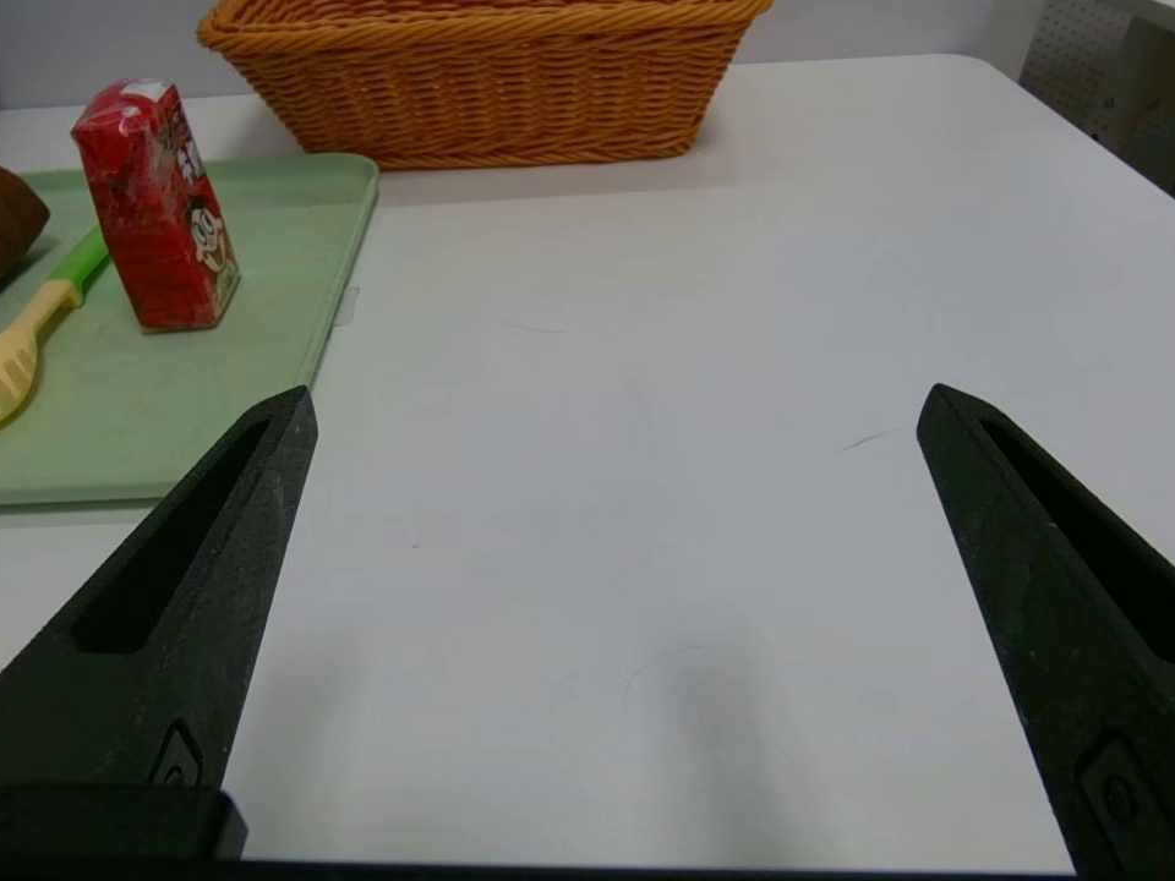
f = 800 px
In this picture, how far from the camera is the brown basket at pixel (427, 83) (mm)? Approximately 411 millimetres
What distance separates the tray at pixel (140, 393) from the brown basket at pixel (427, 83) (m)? Approximately 0.22 metres
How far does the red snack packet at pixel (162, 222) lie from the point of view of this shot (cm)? Approximately 30 centimetres
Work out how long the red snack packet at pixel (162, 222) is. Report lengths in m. Approximately 0.10 metres
